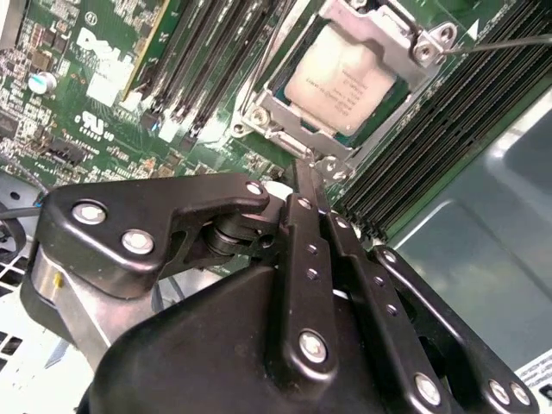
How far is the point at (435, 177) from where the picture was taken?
Approx. 19.5 centimetres
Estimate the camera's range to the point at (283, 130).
Approx. 17.6 centimetres
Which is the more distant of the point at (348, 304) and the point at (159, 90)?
The point at (159, 90)
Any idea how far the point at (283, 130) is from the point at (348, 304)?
Approx. 10.7 centimetres
